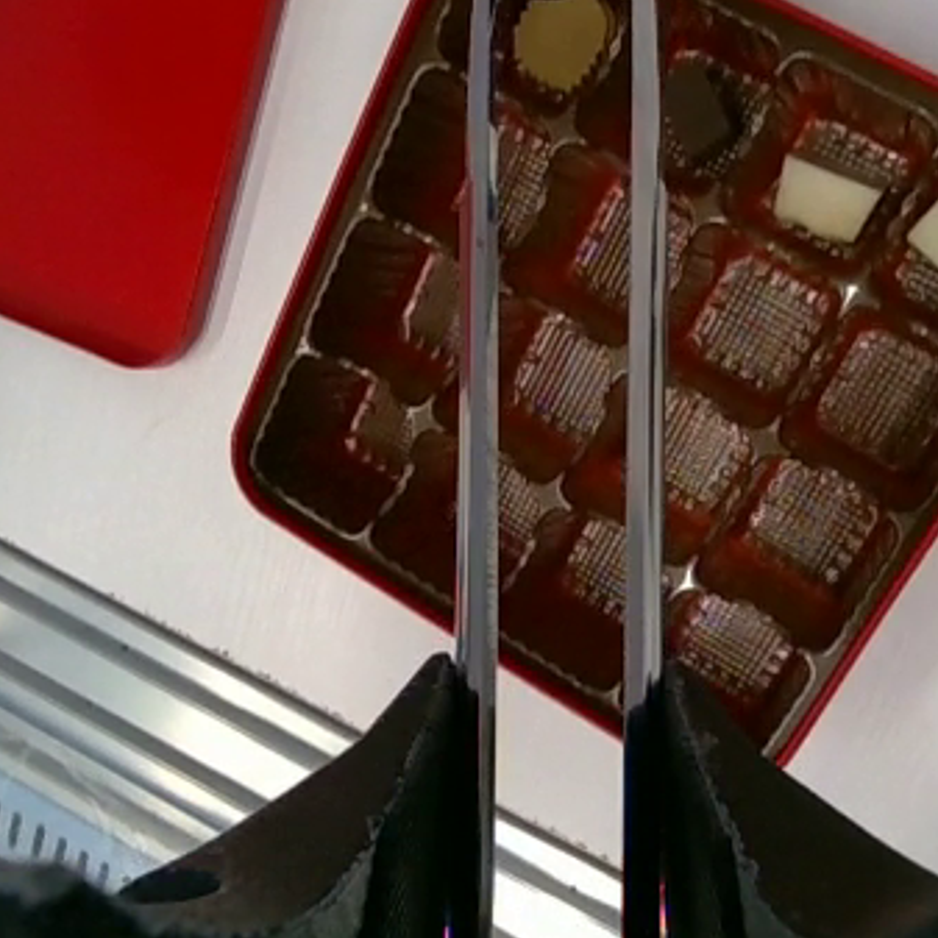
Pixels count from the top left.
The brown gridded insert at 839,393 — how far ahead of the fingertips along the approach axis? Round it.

6 in

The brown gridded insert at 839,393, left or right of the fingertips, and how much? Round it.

right 3 in

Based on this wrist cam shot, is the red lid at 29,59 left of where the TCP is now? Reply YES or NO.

YES

